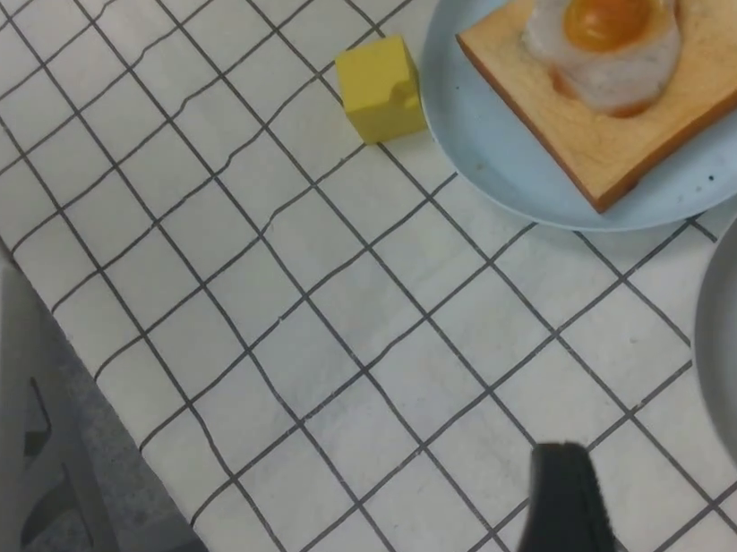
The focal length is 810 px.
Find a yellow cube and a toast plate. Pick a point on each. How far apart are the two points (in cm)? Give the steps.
Yellow cube: at (372, 66), depth ≈ 39.3 cm
Toast plate: at (500, 157), depth ≈ 39.9 cm
Gap across the image ≈ 7.5 cm
Depth gap = 39.9 - 39.3 = 0.6 cm
Distance = √(gap across the image² + depth gap²) = √(7.5² + 0.6²) = 7.5 cm
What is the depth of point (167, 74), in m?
0.471
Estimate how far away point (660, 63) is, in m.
0.367
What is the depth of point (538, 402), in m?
0.359
